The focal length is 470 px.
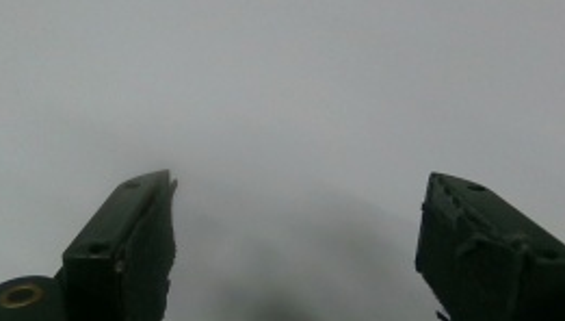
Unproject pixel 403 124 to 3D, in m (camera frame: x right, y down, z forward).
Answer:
(0.042, -0.012, 0.171)

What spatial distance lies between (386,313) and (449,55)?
112 mm

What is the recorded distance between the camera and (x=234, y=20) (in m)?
0.19

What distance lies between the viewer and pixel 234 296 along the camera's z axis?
0.13 meters

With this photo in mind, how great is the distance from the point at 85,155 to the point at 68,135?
0.035ft

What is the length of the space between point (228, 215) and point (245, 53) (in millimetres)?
71

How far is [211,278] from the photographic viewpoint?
0.13 metres

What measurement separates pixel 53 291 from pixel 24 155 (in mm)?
99

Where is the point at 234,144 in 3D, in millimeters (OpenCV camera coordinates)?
(-16, -5, 158)

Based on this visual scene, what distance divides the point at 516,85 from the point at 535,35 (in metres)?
0.03

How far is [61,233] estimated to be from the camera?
13.4 cm

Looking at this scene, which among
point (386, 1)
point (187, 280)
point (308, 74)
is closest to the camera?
point (187, 280)

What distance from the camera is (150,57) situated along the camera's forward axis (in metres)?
0.18

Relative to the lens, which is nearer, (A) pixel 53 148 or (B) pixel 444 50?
(A) pixel 53 148

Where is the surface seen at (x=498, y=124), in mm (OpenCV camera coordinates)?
(77, -13, 175)

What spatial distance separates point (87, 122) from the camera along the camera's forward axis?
157 mm

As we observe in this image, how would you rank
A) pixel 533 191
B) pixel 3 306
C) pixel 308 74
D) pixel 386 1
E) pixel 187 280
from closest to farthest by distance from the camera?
pixel 3 306
pixel 187 280
pixel 533 191
pixel 308 74
pixel 386 1

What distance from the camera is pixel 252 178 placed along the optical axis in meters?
0.15

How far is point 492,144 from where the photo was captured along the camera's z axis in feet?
0.56

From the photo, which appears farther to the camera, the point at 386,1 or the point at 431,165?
the point at 386,1

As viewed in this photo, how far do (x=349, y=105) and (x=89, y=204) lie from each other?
95 mm

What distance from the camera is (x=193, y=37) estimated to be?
0.18 meters
